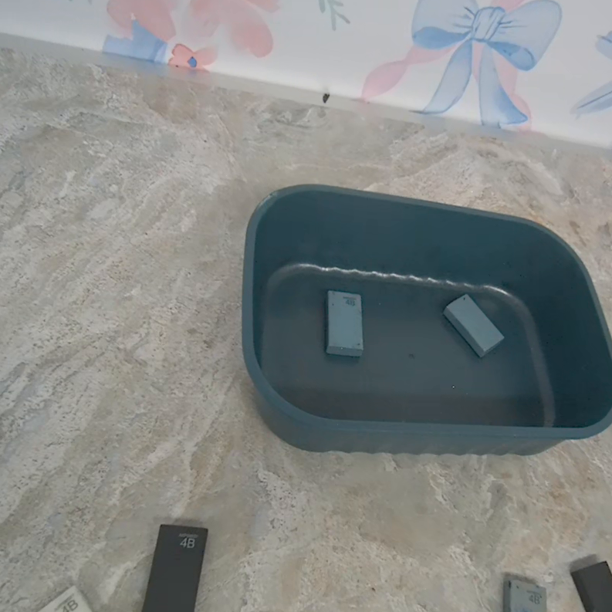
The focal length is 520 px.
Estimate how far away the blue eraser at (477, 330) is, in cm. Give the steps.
Actual size ≈ 4.5 cm
Edges: (454, 301), (492, 348)
Size in pixels = √((492 - 454)² + (348 - 301)²) = 60 px
Distance from the camera = focal length × actual size / size in pixels = 520 × 4.5 / 60 = 39.0 cm
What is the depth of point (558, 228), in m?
0.50
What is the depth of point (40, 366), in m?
0.30
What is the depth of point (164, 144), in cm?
40.5
